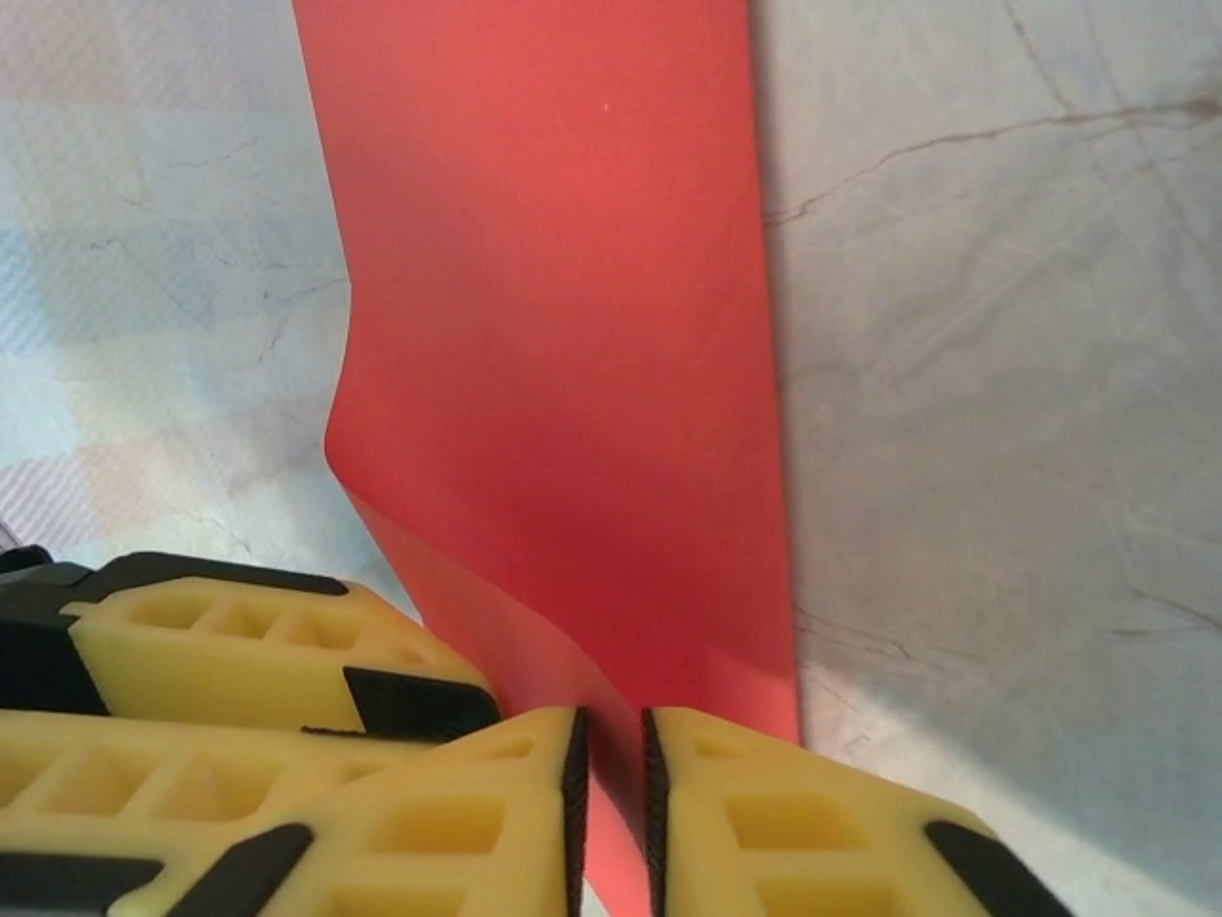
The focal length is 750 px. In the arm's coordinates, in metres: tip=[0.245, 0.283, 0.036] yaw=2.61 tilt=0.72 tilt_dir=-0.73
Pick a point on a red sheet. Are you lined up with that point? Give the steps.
Red sheet: pixel (554, 449)
Spot straight below the gripper: (624, 735)
Error right in the image ~ -0.030 m
Error up in the image ~ 0.026 m
Image right, in the arm's axes = (cos(yaw), sin(yaw)) = (cos(2.61), sin(2.61)) = (-0.862, 0.507)
Image up, in the arm's axes = (-sin(yaw), cos(yaw)) = (-0.507, -0.862)
Move = error right * image right + error up * image up = -0.030 * (-0.862, 0.507) + 0.026 * (-0.507, -0.862) = (0.013, -0.038) m
Goal = tip + move = (0.245, 0.283) + (0.013, -0.038) = (0.258, 0.245) m
Length of the move = sqrt(0.013**2 + (-0.038)**2) = 0.040 m
Lined up (within 0.02 m)? 0.040 >= 0.02, so no
